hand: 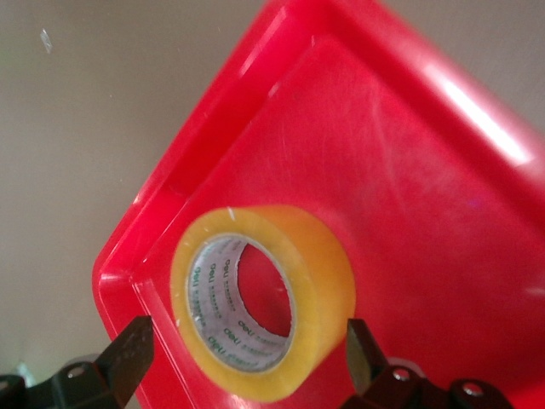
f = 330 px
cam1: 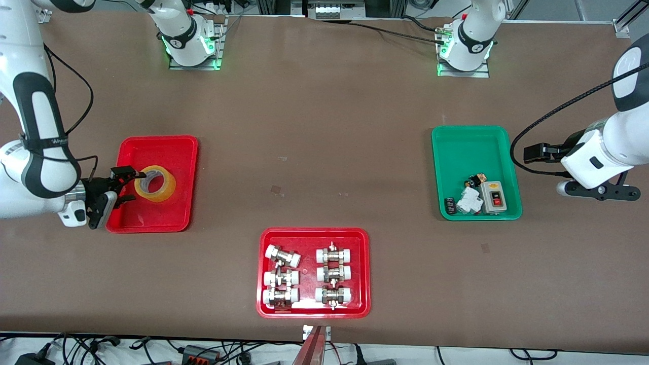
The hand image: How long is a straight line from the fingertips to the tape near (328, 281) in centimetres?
roughly 4.5 cm
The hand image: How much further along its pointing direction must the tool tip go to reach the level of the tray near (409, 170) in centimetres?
roughly 2.6 cm
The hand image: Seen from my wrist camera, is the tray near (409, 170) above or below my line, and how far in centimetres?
up: 7.6 cm
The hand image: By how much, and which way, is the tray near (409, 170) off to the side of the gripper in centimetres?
right: 8.5 cm
